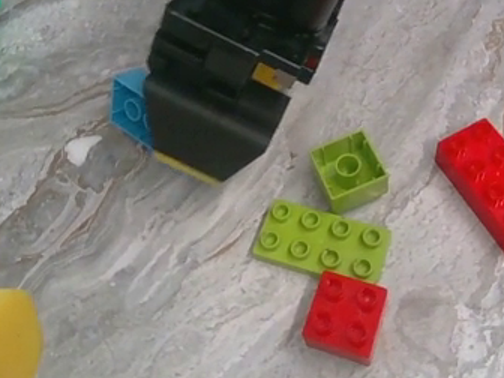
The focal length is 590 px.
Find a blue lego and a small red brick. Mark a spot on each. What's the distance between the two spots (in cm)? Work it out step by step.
Blue lego: at (129, 108), depth ≈ 32.9 cm
Small red brick: at (345, 315), depth ≈ 26.5 cm
Gap across the image ≈ 15.0 cm
Depth gap = 32.9 − 26.5 = 6.4 cm
Distance = √(gap across the image² + depth gap²) = √(15.0² + 6.4²) = 16.3 cm
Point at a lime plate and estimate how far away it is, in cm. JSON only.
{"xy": [320, 243], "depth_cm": 29.3}
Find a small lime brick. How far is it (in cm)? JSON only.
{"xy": [350, 170], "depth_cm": 31.1}
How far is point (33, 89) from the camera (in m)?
0.377
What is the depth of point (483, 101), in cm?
34.5
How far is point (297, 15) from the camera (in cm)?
24.6
